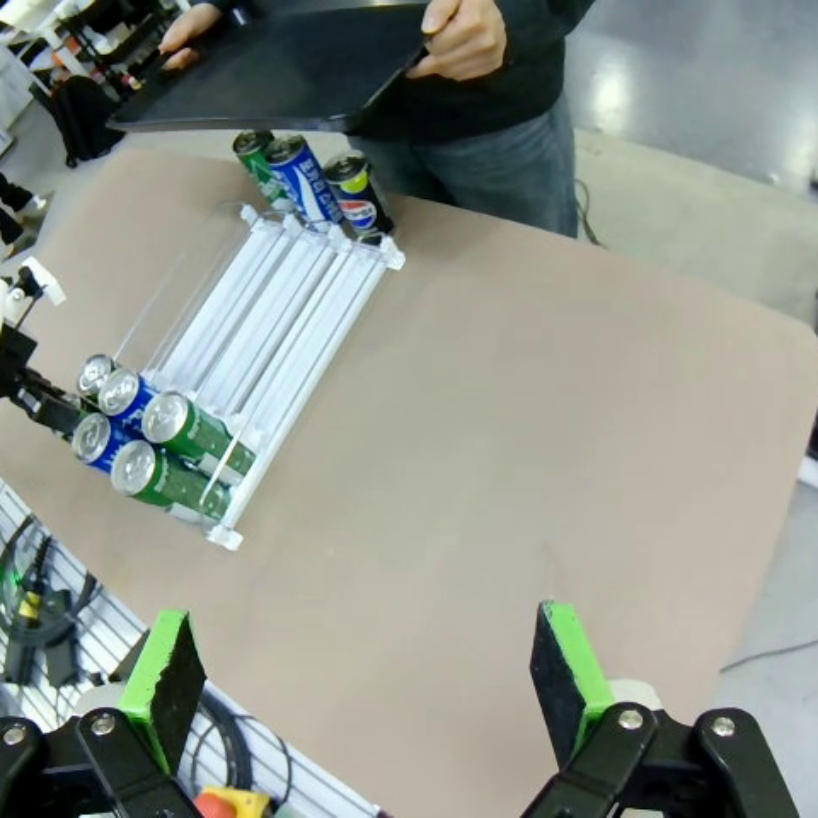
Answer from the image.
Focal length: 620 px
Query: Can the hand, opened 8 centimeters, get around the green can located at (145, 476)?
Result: Yes.
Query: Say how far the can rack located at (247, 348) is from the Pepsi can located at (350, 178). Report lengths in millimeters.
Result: I get 231 millimeters.
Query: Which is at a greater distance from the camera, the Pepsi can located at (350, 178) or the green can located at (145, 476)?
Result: Looks like the Pepsi can.
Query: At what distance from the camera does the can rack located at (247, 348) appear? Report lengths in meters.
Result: Approximately 0.717 meters.
